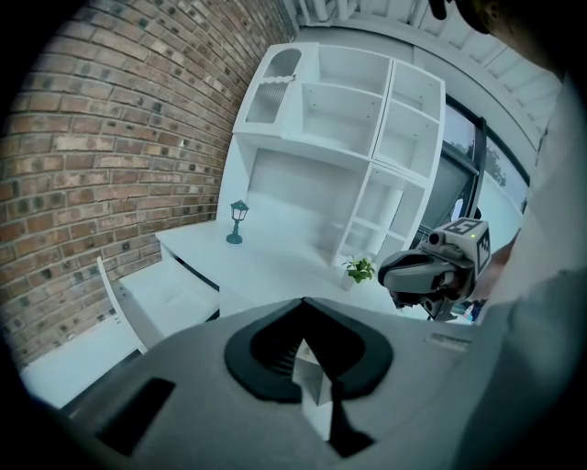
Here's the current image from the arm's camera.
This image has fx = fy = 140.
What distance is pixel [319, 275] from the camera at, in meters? 0.540
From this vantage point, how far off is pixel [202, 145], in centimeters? 58.6
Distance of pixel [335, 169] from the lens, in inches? 31.2
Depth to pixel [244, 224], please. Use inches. 32.6
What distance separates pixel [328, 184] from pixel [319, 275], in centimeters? 56.8
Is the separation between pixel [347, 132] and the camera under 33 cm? Nope
